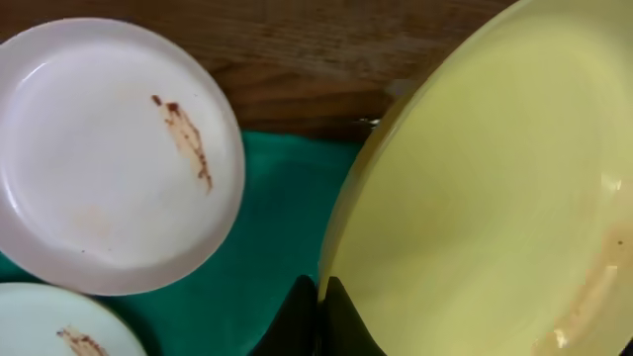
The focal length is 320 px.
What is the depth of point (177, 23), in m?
0.248
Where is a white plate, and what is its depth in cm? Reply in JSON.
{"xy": [122, 152], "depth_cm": 23.8}
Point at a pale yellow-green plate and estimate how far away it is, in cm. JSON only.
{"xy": [478, 247], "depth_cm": 10.4}
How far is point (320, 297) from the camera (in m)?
0.084
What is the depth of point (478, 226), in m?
0.102
